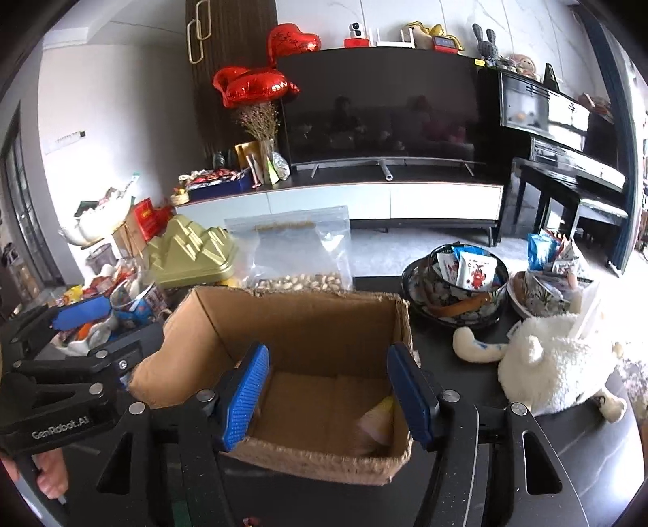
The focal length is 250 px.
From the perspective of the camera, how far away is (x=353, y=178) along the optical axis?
1235 millimetres

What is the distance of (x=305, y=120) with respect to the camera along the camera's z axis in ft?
4.074

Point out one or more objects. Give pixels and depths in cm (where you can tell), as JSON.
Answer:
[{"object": "large dark television", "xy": [380, 109], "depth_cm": 116.6}, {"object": "black piano", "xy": [558, 133]}, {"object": "low white cabinet", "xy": [344, 202]}]

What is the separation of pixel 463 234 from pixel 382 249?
1.873ft

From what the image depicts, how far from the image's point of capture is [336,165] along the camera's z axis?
4.673 feet

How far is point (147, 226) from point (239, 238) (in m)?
2.278

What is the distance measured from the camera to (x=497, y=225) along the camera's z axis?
1.206 meters

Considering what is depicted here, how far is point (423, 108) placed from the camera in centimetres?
112.5

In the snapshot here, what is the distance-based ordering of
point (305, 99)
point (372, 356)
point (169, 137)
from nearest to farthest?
point (372, 356), point (305, 99), point (169, 137)

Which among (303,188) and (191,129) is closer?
(303,188)

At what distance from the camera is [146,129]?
71.68 inches

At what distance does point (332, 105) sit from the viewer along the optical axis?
1.175 m

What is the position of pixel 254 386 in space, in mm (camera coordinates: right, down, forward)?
(-32, 47, 98)

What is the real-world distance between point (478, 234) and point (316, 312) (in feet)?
5.067

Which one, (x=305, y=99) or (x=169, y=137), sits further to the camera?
(x=169, y=137)

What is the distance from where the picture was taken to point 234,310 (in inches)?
10.44

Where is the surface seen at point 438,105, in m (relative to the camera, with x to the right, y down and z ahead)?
(0.641, -1.010, 1.094)

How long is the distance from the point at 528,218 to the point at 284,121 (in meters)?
1.806
